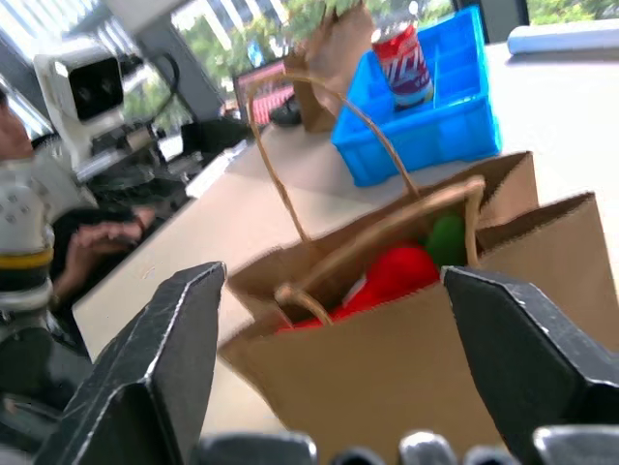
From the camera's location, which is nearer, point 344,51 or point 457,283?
point 457,283

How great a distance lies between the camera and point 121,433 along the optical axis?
0.056 m

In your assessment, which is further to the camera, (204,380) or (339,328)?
(339,328)

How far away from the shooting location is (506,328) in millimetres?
74

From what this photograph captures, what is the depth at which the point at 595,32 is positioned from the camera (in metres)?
0.455

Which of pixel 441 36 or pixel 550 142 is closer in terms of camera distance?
pixel 550 142

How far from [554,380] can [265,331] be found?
0.577 ft

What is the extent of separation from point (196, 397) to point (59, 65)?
27.7 centimetres

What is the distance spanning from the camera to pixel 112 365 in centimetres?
6.0

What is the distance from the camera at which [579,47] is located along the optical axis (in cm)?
47.4

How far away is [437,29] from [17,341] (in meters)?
0.649

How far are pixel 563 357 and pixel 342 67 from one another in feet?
2.308

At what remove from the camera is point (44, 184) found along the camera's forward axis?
313mm

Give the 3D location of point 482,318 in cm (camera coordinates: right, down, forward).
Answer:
(4.0, 1.9, 8.5)

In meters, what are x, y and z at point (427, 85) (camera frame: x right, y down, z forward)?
(0.162, -0.194, 0.502)

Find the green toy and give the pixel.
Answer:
(448, 238)

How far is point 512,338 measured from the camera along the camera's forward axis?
7.3cm

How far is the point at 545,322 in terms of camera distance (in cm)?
6.7
